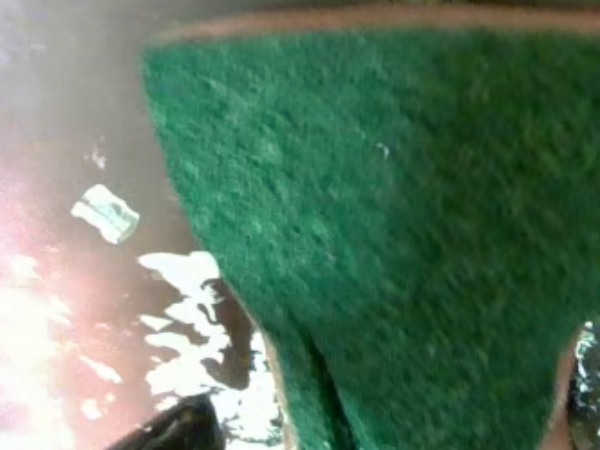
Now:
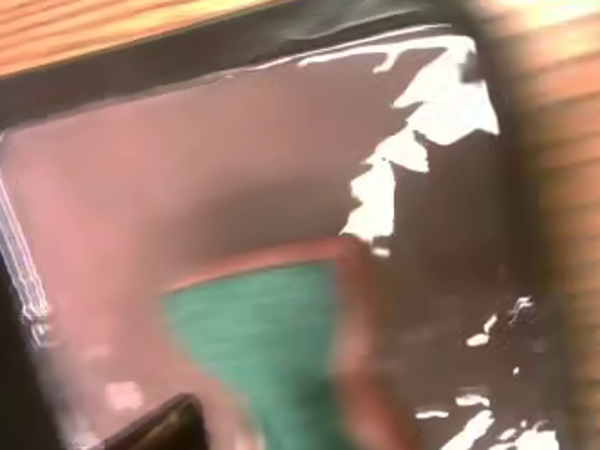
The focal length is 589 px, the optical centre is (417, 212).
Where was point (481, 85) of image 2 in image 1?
out of view
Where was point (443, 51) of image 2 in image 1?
out of view
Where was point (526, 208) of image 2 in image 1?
out of view
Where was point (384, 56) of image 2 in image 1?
out of view
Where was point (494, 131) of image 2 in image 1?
out of view
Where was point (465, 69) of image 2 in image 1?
out of view
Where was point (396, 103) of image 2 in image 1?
out of view
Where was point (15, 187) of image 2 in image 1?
out of view
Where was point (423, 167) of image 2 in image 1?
out of view
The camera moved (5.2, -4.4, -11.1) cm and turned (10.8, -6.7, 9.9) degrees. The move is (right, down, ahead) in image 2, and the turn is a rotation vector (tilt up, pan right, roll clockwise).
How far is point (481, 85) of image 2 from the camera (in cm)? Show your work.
Same point in image 1: out of view, so can't triangulate
Estimated depth ≈ 16.8 cm
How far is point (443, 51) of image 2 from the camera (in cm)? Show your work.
Same point in image 1: out of view, so can't triangulate
Estimated depth ≈ 16.7 cm
